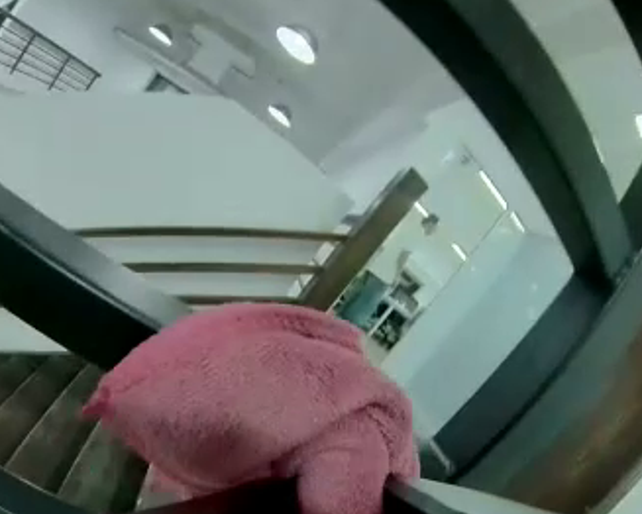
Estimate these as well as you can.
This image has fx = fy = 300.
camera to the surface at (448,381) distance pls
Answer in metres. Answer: 2.75 metres
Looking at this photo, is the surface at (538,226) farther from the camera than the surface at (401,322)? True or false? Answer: false
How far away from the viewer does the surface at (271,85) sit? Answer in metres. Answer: 6.27 metres
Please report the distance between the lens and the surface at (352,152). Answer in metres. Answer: 4.96 metres
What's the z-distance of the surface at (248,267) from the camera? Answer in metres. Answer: 1.61 metres
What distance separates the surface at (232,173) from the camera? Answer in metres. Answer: 1.56 metres
